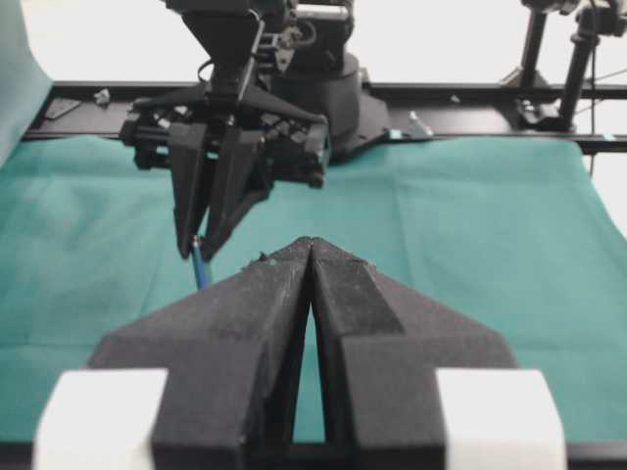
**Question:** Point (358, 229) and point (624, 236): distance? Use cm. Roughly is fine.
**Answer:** Approx. 25 cm

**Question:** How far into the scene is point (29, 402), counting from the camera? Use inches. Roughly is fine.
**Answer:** Approx. 16 in

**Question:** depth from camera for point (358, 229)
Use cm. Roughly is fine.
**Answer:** Approx. 57 cm

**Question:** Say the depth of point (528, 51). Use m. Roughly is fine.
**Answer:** Approx. 0.80 m

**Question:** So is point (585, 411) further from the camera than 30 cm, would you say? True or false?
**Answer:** True

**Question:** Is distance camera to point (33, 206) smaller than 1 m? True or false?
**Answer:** True

